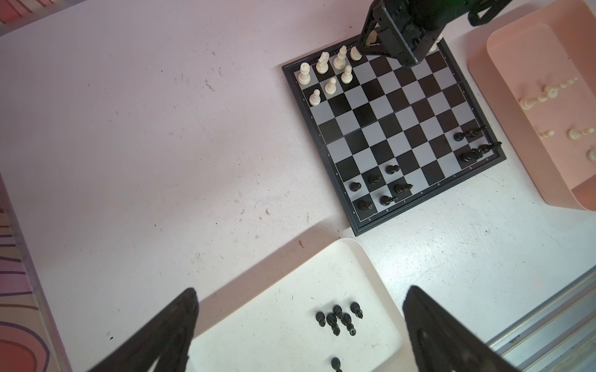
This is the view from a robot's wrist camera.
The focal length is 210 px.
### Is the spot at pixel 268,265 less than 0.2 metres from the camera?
Nope.

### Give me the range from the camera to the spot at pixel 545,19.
0.348 metres.

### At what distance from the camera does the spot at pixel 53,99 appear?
0.307 metres.

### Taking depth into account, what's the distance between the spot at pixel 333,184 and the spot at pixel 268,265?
0.139 metres.

